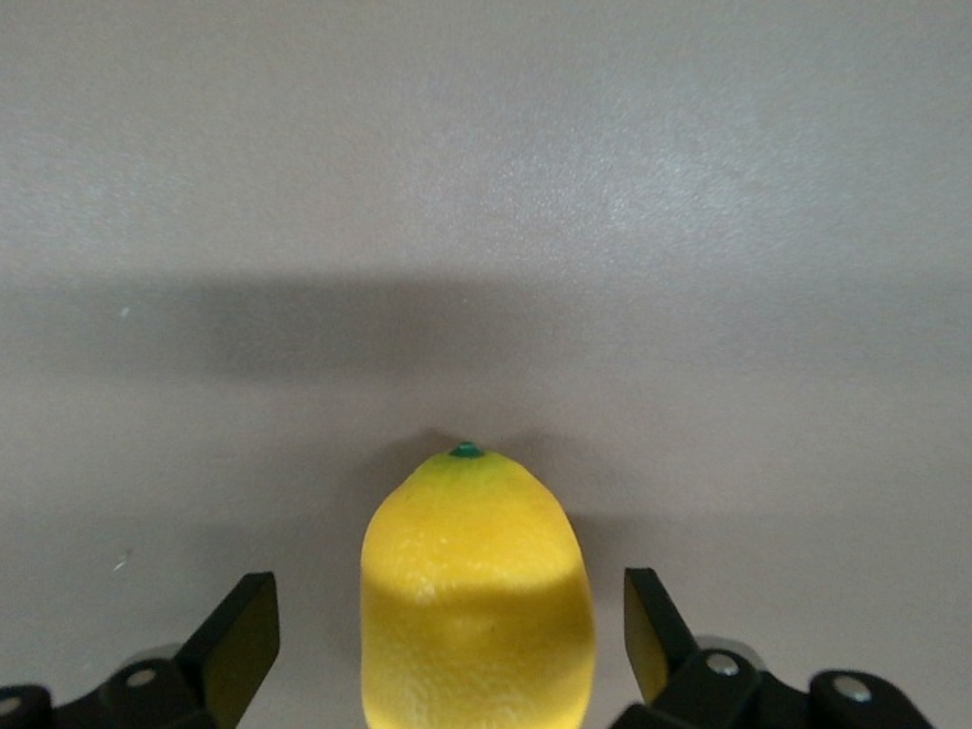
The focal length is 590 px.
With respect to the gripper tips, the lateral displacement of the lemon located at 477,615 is 0.8 centimeters right.
